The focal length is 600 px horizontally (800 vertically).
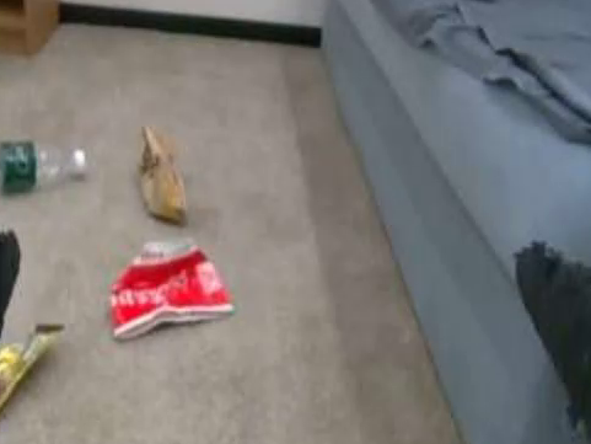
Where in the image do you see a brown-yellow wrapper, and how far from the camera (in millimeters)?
(12, 370), 646 millimeters

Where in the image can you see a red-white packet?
(170, 290)

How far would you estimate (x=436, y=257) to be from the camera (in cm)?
79.7

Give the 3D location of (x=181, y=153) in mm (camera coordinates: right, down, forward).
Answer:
(-235, -105, 1201)

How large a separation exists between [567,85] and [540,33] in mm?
211

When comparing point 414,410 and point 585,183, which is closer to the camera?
point 585,183

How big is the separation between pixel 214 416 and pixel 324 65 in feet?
3.964

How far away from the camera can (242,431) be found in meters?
0.667

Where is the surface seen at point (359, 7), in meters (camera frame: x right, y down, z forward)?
(0.122, -0.320, 1.236)

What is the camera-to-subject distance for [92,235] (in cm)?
91.8

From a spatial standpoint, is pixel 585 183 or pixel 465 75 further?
pixel 465 75

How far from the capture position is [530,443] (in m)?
0.588

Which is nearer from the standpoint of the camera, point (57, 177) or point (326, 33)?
point (57, 177)

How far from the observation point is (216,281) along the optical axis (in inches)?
33.16

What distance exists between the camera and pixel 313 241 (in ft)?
3.338

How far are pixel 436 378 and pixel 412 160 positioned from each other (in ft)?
0.801

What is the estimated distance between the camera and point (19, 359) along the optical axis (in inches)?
25.86

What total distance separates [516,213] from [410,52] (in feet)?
1.193

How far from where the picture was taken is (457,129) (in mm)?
682
